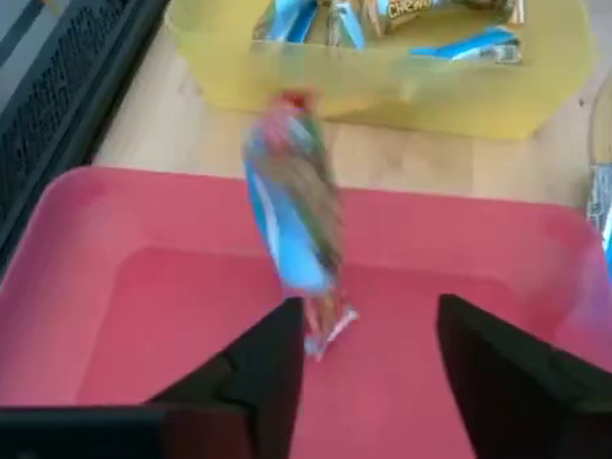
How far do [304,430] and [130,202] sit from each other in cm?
15.1

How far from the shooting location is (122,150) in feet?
0.989

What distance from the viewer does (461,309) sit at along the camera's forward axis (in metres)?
0.093

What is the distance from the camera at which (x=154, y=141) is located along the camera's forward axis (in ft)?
1.002

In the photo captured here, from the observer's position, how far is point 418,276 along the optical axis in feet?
0.836

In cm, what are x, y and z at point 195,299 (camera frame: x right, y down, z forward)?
(-6.4, 4.1, 25.6)

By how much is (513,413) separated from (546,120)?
270mm

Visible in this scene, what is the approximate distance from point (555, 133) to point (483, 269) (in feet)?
0.438

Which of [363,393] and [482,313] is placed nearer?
[482,313]

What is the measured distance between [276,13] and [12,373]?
0.924ft

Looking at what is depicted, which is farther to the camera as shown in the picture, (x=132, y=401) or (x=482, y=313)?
(x=132, y=401)

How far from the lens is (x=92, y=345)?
237 millimetres

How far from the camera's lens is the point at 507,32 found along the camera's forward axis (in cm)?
30.8

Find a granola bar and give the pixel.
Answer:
(296, 210)

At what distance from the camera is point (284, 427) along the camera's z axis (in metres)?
0.082

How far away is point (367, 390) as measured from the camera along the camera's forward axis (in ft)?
0.755

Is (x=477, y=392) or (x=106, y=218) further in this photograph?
(x=106, y=218)

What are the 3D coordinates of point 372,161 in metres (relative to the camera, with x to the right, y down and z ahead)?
(0.045, -0.046, 0.288)
